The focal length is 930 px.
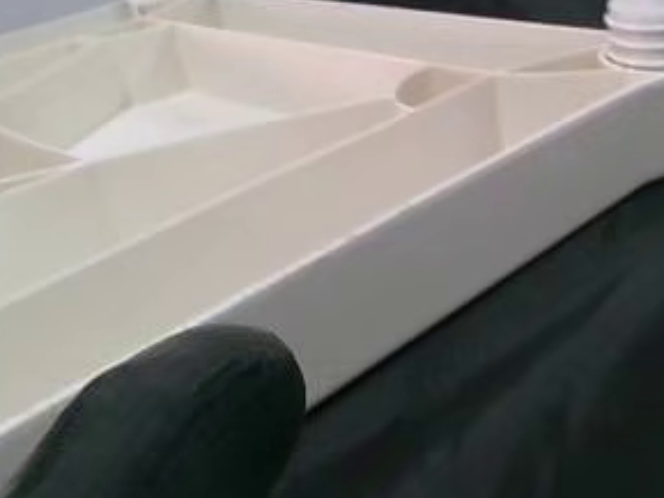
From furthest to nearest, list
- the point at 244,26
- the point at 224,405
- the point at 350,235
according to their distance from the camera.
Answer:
the point at 244,26 > the point at 350,235 > the point at 224,405

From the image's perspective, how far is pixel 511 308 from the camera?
24.4cm

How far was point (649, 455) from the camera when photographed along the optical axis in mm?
181

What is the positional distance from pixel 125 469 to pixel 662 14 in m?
0.257

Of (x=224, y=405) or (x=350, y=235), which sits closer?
(x=224, y=405)

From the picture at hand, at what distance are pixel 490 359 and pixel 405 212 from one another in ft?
0.138

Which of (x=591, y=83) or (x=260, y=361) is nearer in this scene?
(x=260, y=361)

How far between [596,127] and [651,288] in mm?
53

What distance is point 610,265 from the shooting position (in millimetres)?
256

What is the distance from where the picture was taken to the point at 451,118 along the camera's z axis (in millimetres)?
302

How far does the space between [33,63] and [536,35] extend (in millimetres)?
278

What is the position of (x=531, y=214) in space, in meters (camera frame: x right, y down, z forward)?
(0.056, -0.010, 0.256)

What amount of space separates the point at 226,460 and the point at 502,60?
0.954ft

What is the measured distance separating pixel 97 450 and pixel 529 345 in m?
0.168

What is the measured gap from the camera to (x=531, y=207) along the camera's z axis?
0.255m

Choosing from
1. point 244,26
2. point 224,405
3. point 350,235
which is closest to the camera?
point 224,405

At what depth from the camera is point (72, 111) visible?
1.568 ft

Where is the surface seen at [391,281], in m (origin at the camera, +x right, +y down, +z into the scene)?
(0.015, 0.008, 0.227)

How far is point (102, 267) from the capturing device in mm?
230

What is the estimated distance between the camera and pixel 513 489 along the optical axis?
18.3 cm

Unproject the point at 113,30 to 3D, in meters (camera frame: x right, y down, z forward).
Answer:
(-0.111, -0.113, 0.508)

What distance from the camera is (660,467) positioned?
0.581ft

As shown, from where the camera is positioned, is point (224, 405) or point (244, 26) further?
point (244, 26)
